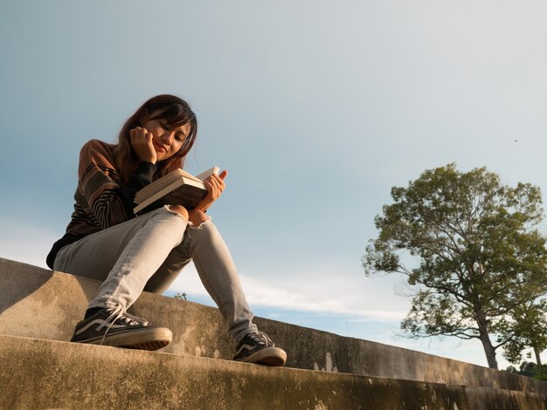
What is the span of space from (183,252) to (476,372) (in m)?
5.56

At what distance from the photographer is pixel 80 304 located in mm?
1949

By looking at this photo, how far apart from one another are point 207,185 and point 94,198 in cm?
54

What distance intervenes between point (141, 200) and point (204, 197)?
305mm

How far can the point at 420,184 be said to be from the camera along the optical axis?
17.4 meters

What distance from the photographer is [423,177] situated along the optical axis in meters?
17.6

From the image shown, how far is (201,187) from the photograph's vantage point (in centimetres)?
207

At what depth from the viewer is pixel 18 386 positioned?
105cm

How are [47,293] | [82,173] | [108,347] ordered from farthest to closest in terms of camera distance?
[82,173] → [47,293] → [108,347]

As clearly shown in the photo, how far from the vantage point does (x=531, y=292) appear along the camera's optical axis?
1515 cm

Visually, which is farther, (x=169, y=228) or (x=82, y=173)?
(x=82, y=173)

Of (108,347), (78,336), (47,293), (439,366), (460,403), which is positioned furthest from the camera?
(439,366)

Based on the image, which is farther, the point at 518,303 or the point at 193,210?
the point at 518,303

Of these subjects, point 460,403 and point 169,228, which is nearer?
point 169,228

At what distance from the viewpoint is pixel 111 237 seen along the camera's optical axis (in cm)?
197

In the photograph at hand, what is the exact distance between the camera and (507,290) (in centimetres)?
1554

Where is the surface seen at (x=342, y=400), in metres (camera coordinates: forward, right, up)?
(1.96, 0.31, -0.88)

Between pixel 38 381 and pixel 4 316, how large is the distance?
772 mm

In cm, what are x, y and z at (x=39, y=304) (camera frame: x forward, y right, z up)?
(182, -97, -42)

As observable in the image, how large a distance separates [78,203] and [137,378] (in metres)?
1.40

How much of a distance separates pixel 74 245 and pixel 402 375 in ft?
11.7

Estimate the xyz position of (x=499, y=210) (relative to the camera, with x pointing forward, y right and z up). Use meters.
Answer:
(16.31, 8.45, -0.21)

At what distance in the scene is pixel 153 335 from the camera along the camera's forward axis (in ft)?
4.76
